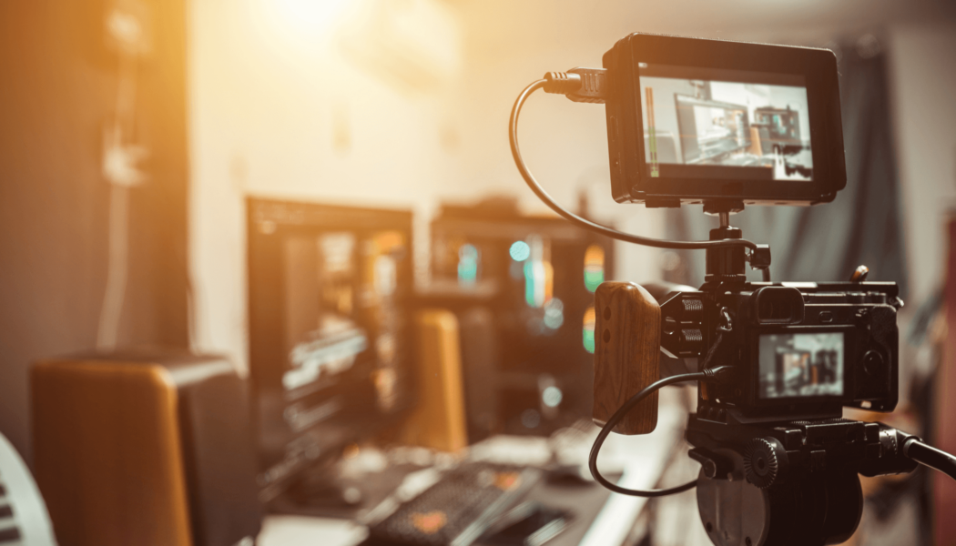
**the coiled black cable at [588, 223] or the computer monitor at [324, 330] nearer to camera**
The coiled black cable

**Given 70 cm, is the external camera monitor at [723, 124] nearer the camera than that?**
Yes

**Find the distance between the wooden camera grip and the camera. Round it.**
47 cm

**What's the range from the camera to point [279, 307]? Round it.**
90 cm

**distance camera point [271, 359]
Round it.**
89 cm

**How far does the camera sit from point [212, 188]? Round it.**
111 cm

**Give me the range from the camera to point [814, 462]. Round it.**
46 cm

